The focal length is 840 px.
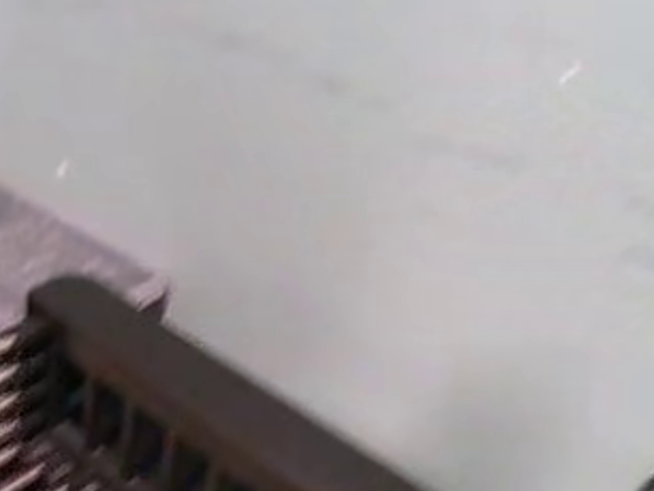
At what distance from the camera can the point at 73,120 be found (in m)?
0.443

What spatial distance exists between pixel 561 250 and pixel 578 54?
0.069 metres

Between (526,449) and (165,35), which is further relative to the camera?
(165,35)

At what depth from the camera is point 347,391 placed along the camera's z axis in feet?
1.323

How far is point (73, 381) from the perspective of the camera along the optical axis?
1.169 feet

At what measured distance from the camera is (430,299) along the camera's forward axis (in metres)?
0.359

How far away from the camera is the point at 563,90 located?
30.2cm

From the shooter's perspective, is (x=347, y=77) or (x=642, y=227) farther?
(x=347, y=77)

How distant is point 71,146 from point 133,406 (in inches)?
7.35

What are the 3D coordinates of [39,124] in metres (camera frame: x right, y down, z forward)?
(-0.160, -0.068, 0.460)

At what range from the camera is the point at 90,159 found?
0.447 metres

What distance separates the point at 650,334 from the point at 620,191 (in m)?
0.053

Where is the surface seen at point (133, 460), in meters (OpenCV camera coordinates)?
(-0.081, 0.090, 0.341)

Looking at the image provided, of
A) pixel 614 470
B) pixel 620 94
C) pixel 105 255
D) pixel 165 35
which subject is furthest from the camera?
pixel 105 255

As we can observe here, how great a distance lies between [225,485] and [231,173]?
5.94 inches

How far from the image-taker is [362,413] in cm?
40.2

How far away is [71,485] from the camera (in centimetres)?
34.7

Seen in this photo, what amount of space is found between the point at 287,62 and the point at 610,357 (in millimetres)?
172

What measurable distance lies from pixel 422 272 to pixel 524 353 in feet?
0.171

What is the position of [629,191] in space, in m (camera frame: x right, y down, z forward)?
(0.100, -0.017, 0.301)

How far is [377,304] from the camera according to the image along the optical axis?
37.5 centimetres

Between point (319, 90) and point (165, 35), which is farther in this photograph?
point (165, 35)

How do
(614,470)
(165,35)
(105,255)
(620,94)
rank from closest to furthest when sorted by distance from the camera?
(620,94) < (614,470) < (165,35) < (105,255)
